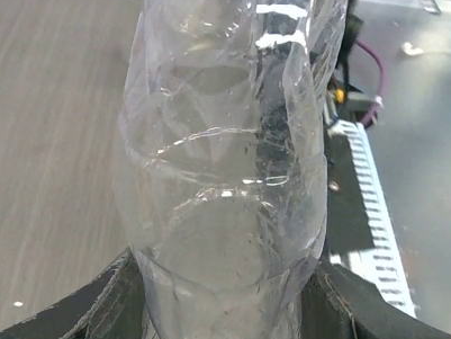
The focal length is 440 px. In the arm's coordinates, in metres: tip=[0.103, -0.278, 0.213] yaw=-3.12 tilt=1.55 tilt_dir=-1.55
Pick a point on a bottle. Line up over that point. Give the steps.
Bottle: at (222, 169)
Where the gripper would land: (223, 259)
Gap right in the image ≈ -0.005 m
Gap up in the image ≈ -0.012 m, after correcting for the viewing angle (in raw pixels, the point is above the landing spot)
Image right, in the arm's axes = (cos(yaw), sin(yaw)) = (cos(-3.12), sin(-3.12)) = (-1.000, -0.022)
Image up, in the arm's axes = (-sin(yaw), cos(yaw)) = (0.022, -1.000)
Move = gap right × image right + gap up × image up = -0.005 × (-1.000, -0.022) + (-0.012) × (0.022, -1.000) = (0.005, 0.012) m
Target = tip + move = (0.103, -0.278) + (0.005, 0.012) = (0.108, -0.266) m
Distance to move = √(0.005² + 0.012²) = 0.013 m
Already lined up (within 0.02 m)? 0.013 < 0.02, so yes
